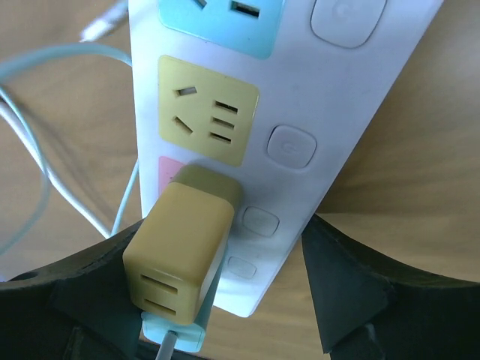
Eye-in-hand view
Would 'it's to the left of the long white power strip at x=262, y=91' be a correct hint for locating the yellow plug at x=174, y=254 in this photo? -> yes
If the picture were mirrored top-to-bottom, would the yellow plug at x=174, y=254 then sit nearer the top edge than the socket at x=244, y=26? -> yes
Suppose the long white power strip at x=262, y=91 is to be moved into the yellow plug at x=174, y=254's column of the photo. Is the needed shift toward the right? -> no
